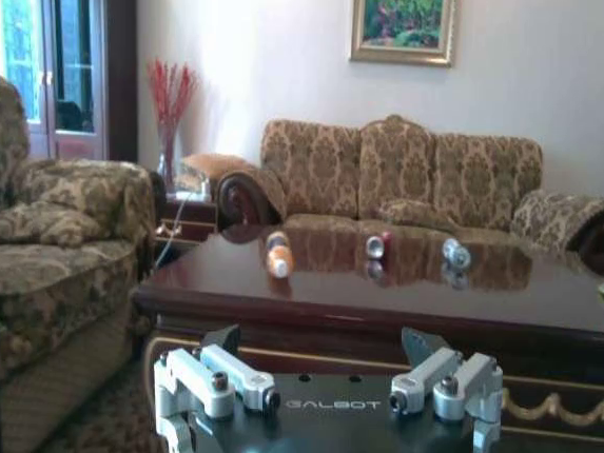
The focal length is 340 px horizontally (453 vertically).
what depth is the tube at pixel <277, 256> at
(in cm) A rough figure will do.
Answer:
around 83cm
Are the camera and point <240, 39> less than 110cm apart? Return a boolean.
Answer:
false
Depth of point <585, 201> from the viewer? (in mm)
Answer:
around 1851mm
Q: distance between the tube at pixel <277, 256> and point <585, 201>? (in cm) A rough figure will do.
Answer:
around 193cm
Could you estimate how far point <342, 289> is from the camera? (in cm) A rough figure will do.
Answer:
around 82cm
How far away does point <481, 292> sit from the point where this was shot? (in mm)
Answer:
around 864mm
